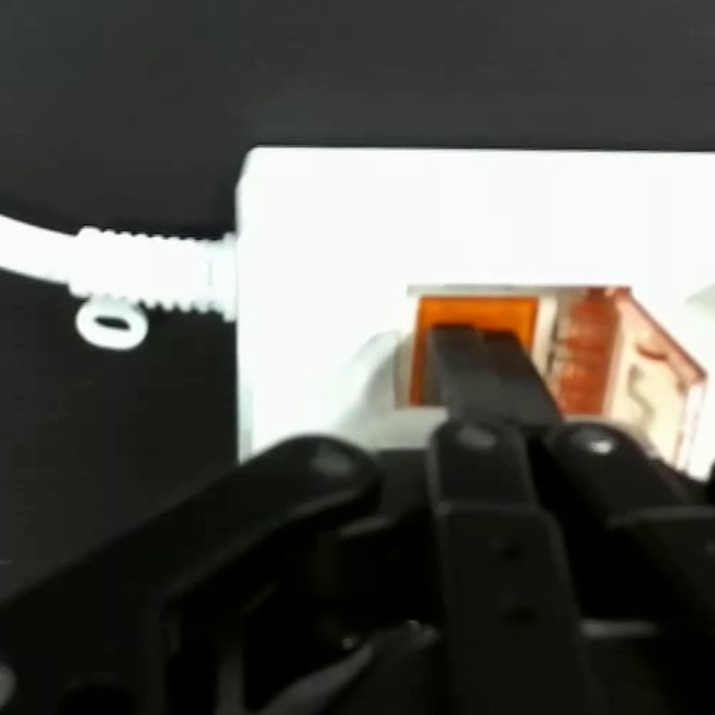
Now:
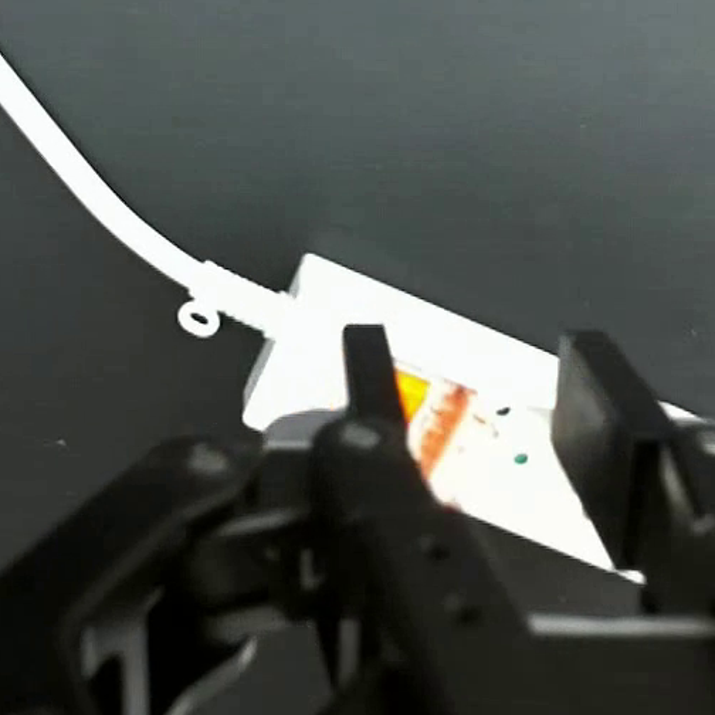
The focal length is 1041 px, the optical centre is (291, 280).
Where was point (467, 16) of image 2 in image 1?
out of view
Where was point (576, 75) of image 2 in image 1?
out of view
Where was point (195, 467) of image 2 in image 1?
on the gripper
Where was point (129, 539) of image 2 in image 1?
on the gripper
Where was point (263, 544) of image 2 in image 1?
on the gripper
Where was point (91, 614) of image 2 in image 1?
on the gripper
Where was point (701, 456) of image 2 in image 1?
on the gripper
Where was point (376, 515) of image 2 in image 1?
on the gripper
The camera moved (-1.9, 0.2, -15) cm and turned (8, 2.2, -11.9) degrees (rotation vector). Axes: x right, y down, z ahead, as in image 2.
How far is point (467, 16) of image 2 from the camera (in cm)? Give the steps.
Match in image 1: out of view, so can't triangulate
Depth ≈ 31.7 cm
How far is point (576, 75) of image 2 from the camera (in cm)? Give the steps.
Match in image 1: out of view, so can't triangulate
Depth ≈ 32.2 cm
